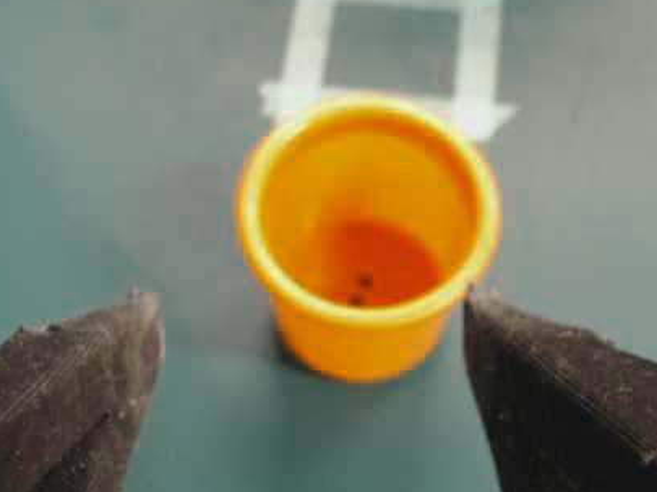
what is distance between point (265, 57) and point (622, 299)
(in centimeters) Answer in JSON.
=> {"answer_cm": 12.3}
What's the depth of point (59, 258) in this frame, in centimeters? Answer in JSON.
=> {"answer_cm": 26.5}
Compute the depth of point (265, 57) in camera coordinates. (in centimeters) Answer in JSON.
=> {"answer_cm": 30.4}
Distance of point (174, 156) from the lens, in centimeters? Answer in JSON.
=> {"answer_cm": 28.3}
